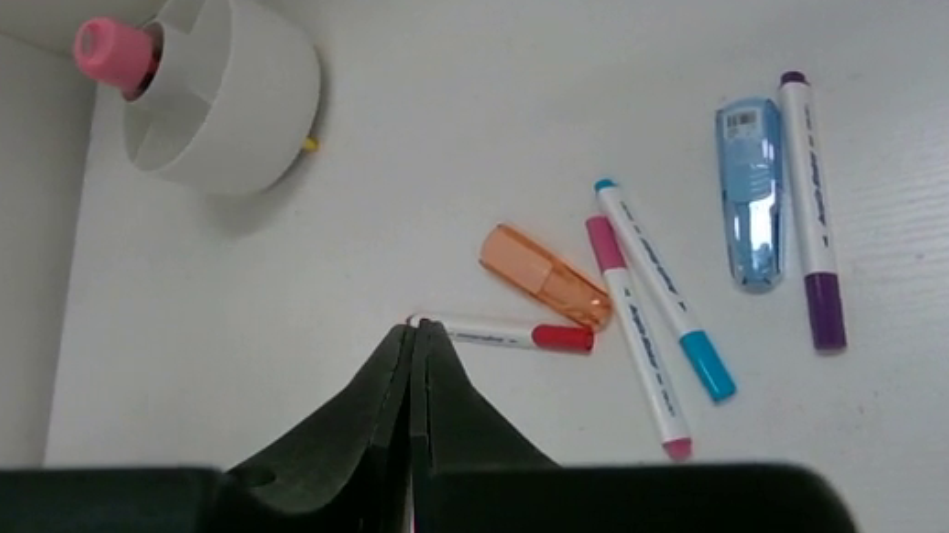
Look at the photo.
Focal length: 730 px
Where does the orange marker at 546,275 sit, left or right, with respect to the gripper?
Right

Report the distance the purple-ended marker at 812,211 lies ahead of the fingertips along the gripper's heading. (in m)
0.125 metres

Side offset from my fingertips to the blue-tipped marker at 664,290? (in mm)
109 millimetres to the right

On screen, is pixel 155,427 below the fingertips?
Yes

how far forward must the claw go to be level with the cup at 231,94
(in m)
0.306 metres

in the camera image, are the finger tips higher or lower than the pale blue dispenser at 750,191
Lower

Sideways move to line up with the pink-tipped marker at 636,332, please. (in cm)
9.7 centimetres to the right

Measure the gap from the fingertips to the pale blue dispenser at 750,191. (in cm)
22.4 centimetres

